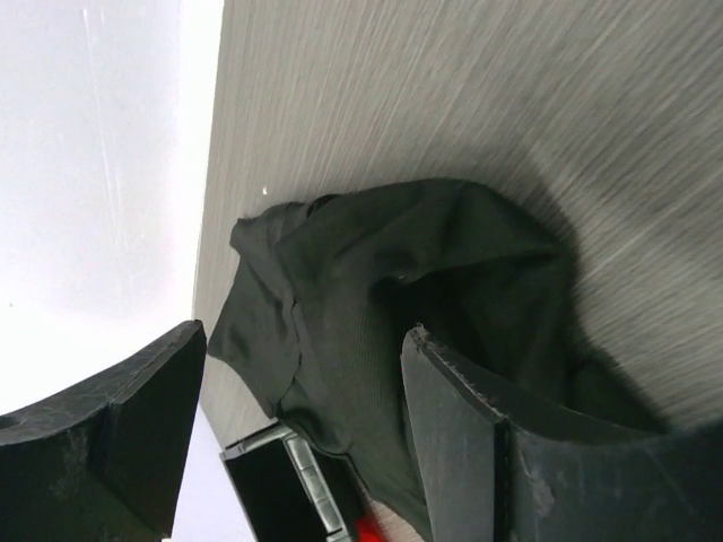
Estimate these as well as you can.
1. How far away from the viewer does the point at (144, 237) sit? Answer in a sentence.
From the viewpoint of this photo, the point at (144, 237) is 60.1 cm away.
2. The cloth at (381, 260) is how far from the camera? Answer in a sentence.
The image puts the cloth at (381, 260) at a depth of 19.4 cm.
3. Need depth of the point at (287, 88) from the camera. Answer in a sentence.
The image puts the point at (287, 88) at a depth of 33.9 cm.
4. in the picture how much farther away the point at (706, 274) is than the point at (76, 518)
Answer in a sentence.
The distance from the camera to the point at (706, 274) exceeds that to the point at (76, 518) by 10.9 cm.
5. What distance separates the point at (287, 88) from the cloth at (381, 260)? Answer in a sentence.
Going straight from the point at (287, 88) to the cloth at (381, 260) covers 19.9 cm.
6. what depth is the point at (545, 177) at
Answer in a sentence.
From the lens, the point at (545, 177) is about 20.8 cm away.
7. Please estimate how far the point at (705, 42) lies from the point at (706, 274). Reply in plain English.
Straight-line distance, the point at (705, 42) to the point at (706, 274): 7.3 cm.
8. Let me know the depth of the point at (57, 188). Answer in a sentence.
In this image, the depth of the point at (57, 188) is roughly 46.1 cm.
